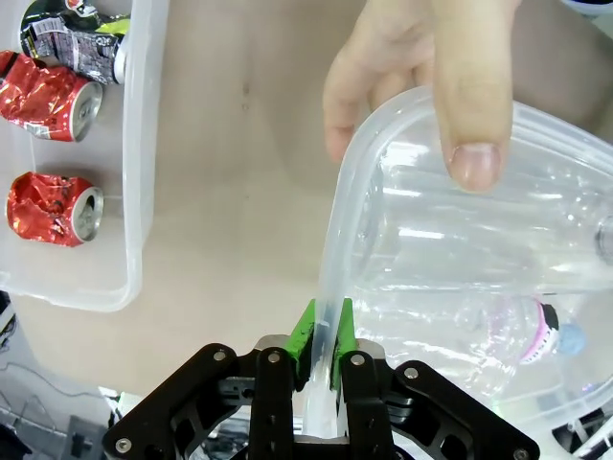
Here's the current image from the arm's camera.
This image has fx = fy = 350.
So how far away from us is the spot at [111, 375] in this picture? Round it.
41 cm

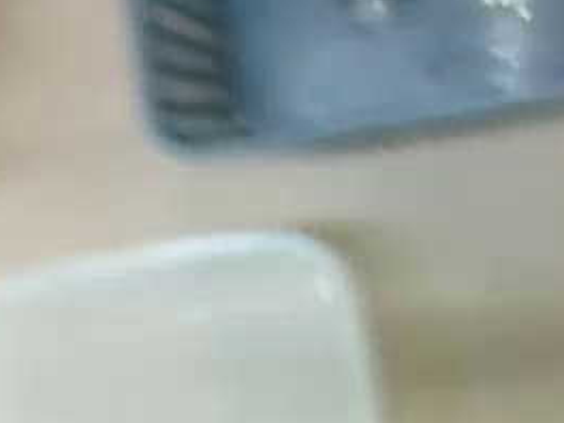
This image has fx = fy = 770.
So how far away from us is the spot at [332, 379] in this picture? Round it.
45 cm

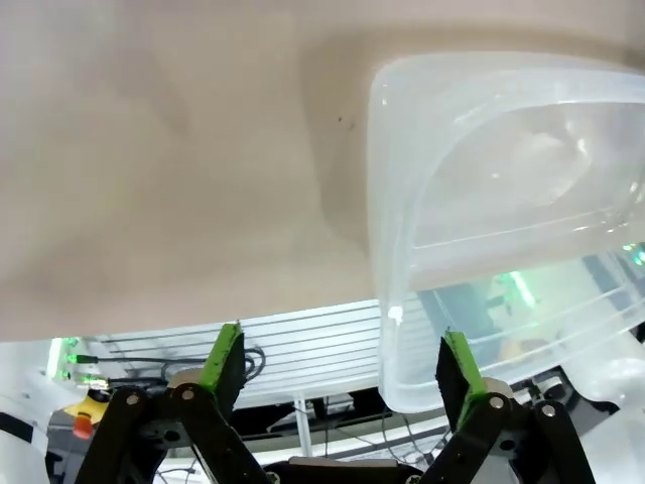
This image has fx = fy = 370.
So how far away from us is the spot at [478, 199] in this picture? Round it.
24 cm

